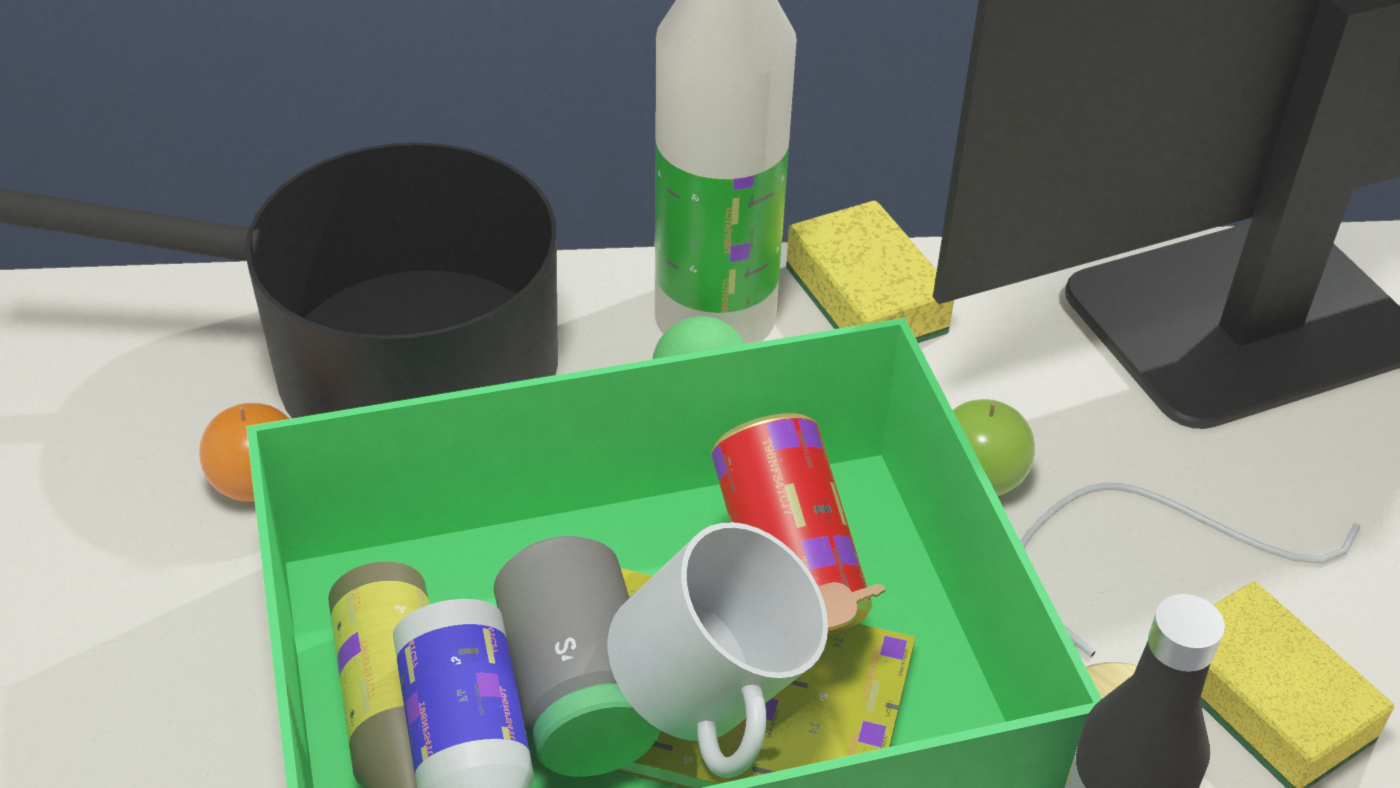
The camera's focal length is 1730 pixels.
What distance is pixel (415, 325) from the camera at?
A: 48 inches B: 75 inches C: 31 inches
Answer:
A: 48 inches
Order the jar located at (569, 655) and pixel (489, 568) by distance to the camera: which is closest?
A: pixel (489, 568) B: the jar located at (569, 655)
Answer:
B: the jar located at (569, 655)
Compared with pixel (1132, 377), is pixel (55, 759) farther from the camera?
A: Yes B: No
Answer:
B: No
please estimate depth for pixel (452, 215)
A: 49 inches B: 68 inches C: 35 inches
Answer:
A: 49 inches
